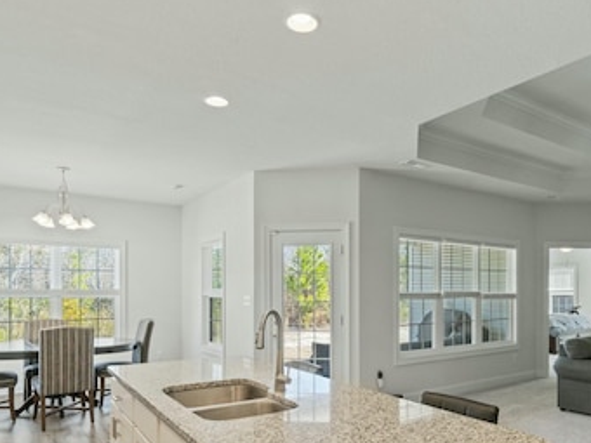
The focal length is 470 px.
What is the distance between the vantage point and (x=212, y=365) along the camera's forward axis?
2.89 metres

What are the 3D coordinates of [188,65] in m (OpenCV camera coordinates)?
(-0.59, -0.88, 2.95)

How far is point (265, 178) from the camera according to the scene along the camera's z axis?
5.44 metres

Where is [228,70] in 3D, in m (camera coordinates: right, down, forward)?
(-0.37, -0.88, 2.99)

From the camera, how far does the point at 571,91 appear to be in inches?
163

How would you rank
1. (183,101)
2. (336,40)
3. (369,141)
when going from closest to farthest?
(336,40) → (183,101) → (369,141)

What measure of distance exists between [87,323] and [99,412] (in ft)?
6.38

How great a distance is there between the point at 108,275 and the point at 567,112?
6.32 metres

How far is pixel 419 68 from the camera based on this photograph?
9.33 feet

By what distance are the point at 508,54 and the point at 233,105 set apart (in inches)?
73.0

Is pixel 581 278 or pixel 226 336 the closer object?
pixel 226 336

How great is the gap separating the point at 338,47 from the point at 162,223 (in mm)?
5537

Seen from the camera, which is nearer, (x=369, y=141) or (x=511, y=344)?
(x=369, y=141)

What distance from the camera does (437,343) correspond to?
18.3 ft

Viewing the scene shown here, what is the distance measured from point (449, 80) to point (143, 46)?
178 centimetres

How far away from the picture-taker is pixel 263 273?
524 centimetres

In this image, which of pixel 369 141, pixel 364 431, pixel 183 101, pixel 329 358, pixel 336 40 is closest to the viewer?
pixel 364 431

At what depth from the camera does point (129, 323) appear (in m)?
7.18

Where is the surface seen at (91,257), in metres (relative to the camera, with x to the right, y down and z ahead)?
(-2.87, 0.57, 7.13)

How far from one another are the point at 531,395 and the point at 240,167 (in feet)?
14.6

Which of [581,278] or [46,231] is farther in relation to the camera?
[581,278]

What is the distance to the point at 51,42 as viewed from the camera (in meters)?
2.75

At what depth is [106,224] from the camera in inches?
285
